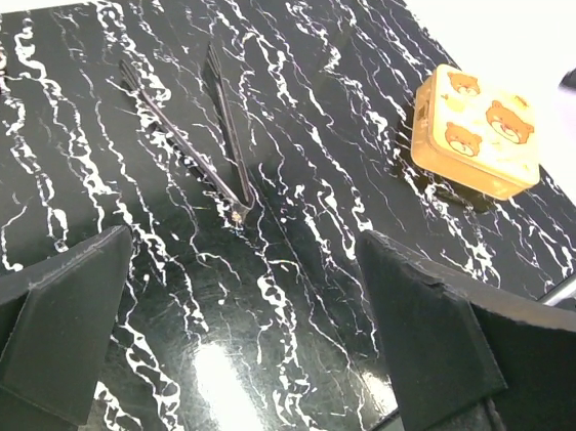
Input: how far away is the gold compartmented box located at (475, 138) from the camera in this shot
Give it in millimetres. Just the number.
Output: 596
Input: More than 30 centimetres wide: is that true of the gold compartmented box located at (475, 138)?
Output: No
